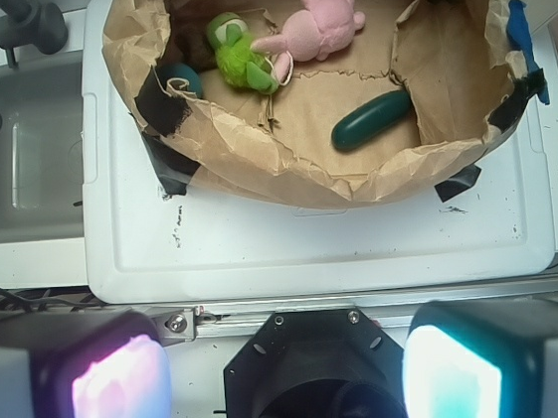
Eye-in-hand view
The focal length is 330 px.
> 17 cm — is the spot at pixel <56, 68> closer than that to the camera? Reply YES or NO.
NO
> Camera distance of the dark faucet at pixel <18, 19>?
26.9 cm or so.
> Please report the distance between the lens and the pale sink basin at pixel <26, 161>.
32.1 cm.
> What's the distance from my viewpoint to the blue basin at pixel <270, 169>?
I can't tell, because I don't see any blue basin.
